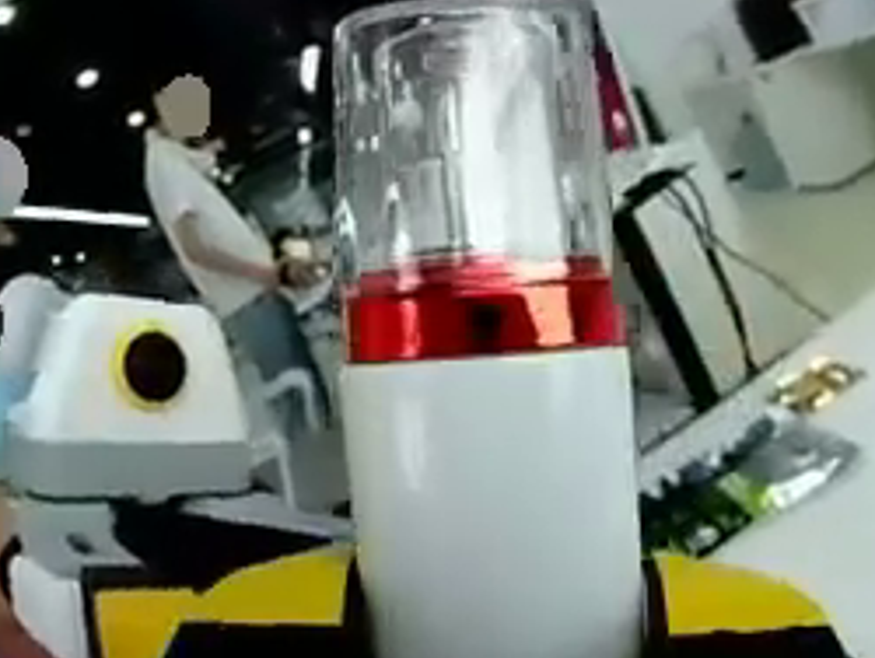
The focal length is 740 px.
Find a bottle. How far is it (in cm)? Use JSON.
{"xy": [481, 428], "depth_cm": 8.6}
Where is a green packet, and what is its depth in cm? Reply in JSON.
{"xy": [764, 467], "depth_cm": 44.6}
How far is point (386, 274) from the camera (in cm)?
9.2
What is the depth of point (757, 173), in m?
4.326
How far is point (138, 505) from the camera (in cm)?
19.4
